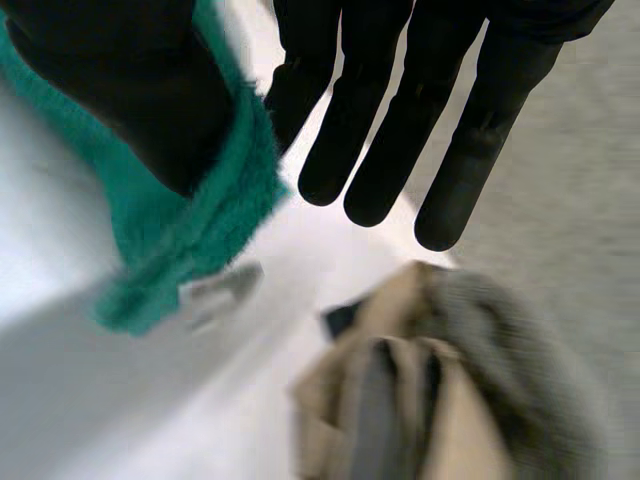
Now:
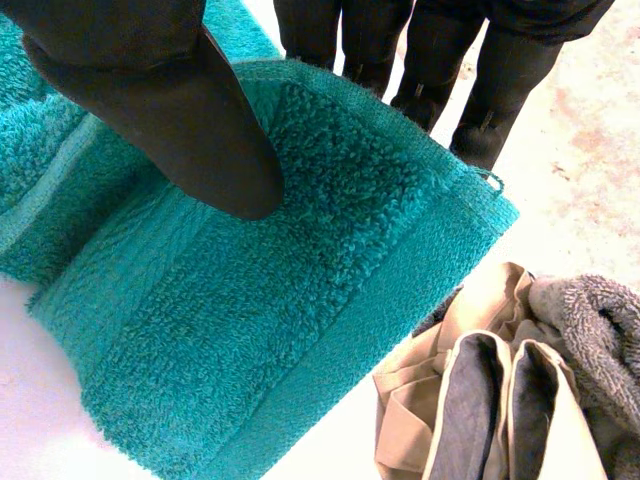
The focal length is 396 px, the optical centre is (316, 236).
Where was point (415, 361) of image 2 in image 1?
[332, 368]
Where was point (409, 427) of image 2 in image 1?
[323, 435]
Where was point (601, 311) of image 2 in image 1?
[480, 305]
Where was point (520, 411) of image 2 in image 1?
[420, 404]
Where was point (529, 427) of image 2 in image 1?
[428, 418]
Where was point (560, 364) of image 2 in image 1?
[451, 356]
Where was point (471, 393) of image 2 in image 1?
[376, 394]
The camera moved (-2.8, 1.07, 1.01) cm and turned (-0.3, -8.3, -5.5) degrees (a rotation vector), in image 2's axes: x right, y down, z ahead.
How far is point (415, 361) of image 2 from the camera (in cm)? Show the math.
Same point in image 1: (332, 368)
Lens distortion: small
Corrected for the turn = (332, 368) rotated by (0.3, 8.3, 5.5) degrees = (377, 371)
Shift in x = 377 - 415 = -38 px
Pixels from centre = 377 - 316 = 61 px
Depth = (focal length * move right - pixels from centre * move ahead) / shift = (396 * (-2.8) - 61 * 1.01) / (-38) = (-1108.8 - 61.61) / (-38) = -1170.41 / (-38) = 30.8 cm
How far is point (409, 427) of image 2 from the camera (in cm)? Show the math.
Same point in image 1: (323, 435)
Lens distortion: small
Corrected for the turn = (323, 435) rotated by (0.3, 8.3, 5.5) degrees = (361, 437)
Shift in x = 361 - 409 = -48 px
Pixels from centre = 361 - 316 = 45 px
Depth = (focal length * move right - pixels from centre * move ahead) / shift = (396 * (-2.8) - 45 * 1.01) / (-48) = (-1108.8 - 45.45) / (-48) = -1154.25 / (-48) = 24.0 cm
